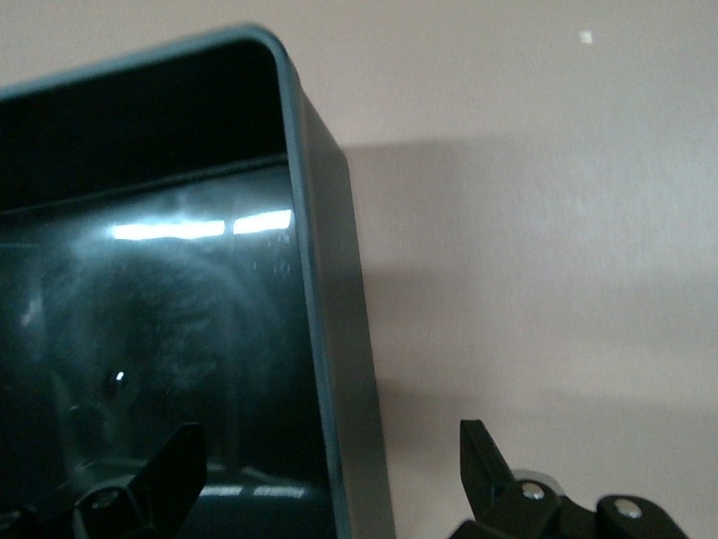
[request] Range to the spot at pixel (x=421, y=36)?
[reply] Roughly 21.1 centimeters.
[request] Measured from the camera, is the spot at pixel (x=34, y=281) farther than the spot at pixel (x=360, y=358)? Write 1 for yes and 0 for no.
[reply] 1
[request] quick check: the spot at pixel (x=594, y=372) or the spot at pixel (x=118, y=266) closer to cam?
[reply] The spot at pixel (x=594, y=372).
[request] How far back from the lens is the spot at pixel (x=236, y=126)?
[reply] Roughly 17.4 centimeters.
[request] Depth to the spot at pixel (x=560, y=47), please.
[reply] Roughly 19.7 centimeters.
[request] Give an estimate of the distance between the spot at pixel (x=360, y=358) and the spot at pixel (x=594, y=372).
[reply] Roughly 11.1 centimeters.
[request] Report the point-to-point distance between the spot at pixel (x=118, y=266) and the spot at pixel (x=421, y=36).
[reply] Roughly 20.8 centimeters.
[request] The spot at pixel (x=236, y=126) to the spot at pixel (x=560, y=47), how far?
[reply] Roughly 15.0 centimeters.
